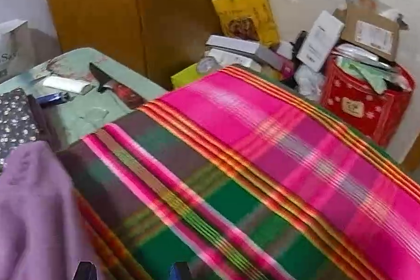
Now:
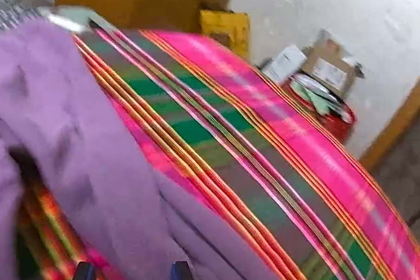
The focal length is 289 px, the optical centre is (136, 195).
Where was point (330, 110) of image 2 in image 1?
[386, 82]
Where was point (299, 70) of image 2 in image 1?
[340, 40]
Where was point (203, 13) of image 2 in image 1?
[214, 2]
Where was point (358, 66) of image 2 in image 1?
[399, 17]
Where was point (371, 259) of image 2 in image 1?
out of view
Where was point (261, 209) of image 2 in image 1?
out of view
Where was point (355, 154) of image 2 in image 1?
out of view
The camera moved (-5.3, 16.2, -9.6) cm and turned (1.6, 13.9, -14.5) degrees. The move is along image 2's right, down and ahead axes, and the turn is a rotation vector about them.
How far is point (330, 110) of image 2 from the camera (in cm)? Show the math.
Same point in image 1: (386, 82)
Lens distortion: too large to triangulate
Estimated depth ~ 82.2 cm
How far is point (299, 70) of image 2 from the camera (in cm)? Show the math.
Same point in image 1: (340, 40)
Lens distortion: too large to triangulate
Estimated depth ~ 92.4 cm
